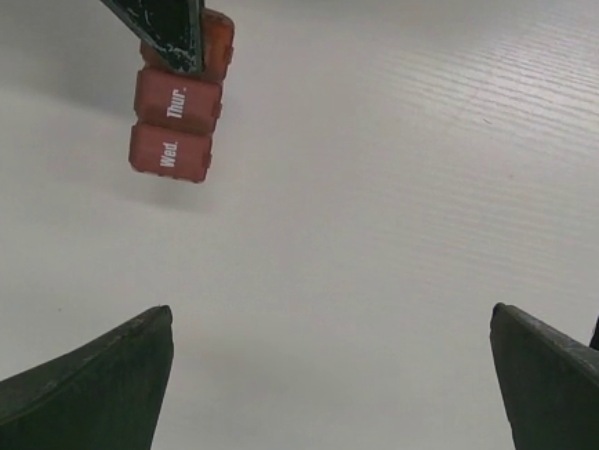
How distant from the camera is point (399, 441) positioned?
1.124 feet

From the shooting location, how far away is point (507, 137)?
0.327m

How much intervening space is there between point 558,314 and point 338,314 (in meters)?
0.139

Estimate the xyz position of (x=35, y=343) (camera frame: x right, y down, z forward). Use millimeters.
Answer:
(-179, 81, 375)

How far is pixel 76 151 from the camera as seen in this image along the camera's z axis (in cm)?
36.5

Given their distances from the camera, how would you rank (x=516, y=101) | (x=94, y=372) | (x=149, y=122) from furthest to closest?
(x=516, y=101) > (x=149, y=122) > (x=94, y=372)

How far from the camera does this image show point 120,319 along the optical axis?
1.200ft

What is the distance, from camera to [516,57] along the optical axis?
32.5cm

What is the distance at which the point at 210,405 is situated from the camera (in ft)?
1.179

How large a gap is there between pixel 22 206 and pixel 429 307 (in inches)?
10.89

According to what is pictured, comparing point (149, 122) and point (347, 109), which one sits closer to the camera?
point (149, 122)

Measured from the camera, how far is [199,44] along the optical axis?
0.808ft

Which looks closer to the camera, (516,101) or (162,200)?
(516,101)

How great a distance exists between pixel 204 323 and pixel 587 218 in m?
0.253

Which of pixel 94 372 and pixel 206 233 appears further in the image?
pixel 206 233

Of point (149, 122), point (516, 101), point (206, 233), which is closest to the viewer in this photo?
point (149, 122)

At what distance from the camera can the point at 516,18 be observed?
324 millimetres

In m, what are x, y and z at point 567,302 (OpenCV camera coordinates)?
(0.169, 0.049, 0.325)

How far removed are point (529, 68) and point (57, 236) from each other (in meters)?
0.322

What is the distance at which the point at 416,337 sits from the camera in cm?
33.9

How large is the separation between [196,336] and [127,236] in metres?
0.079

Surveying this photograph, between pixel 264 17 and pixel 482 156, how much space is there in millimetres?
161

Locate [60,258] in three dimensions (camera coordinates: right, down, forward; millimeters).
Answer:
(-159, 23, 370)
